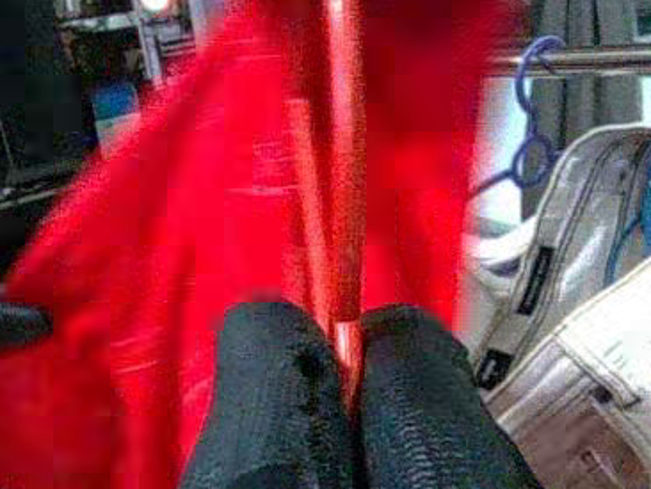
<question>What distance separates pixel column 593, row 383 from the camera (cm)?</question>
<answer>39</answer>
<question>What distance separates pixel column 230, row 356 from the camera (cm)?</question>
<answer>8</answer>
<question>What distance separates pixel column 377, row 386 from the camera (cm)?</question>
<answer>7</answer>
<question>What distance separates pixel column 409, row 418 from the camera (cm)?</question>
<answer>7</answer>
